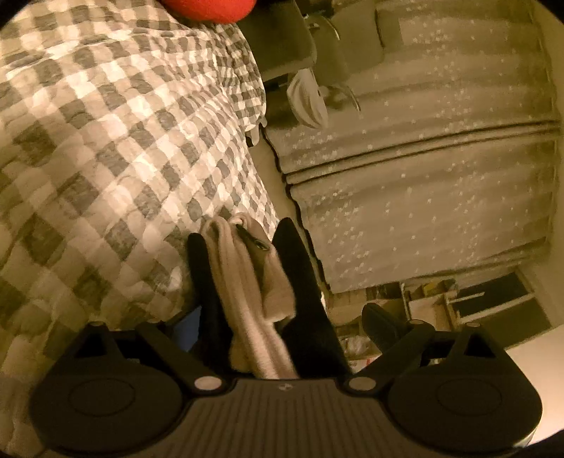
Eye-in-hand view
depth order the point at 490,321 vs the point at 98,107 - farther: the point at 490,321
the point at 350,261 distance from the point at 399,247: 0.44 m
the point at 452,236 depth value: 1.95 m
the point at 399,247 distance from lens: 2.08 m
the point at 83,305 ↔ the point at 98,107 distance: 0.11 m
